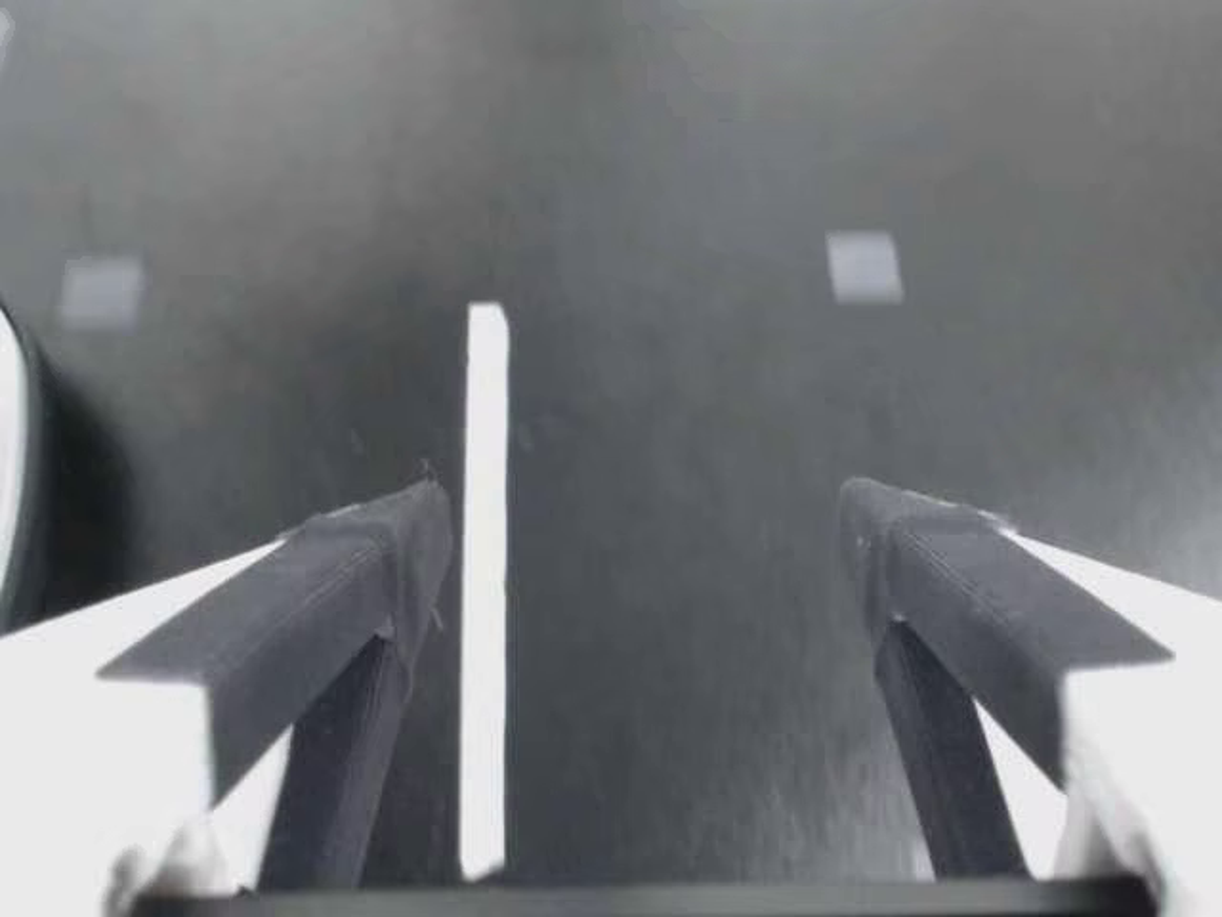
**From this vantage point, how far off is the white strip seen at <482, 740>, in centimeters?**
28.5 centimeters

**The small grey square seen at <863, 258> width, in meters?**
0.019 meters

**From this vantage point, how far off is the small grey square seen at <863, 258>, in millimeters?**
340 millimeters

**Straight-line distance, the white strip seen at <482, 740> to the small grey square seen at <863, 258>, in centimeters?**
16.6 centimeters

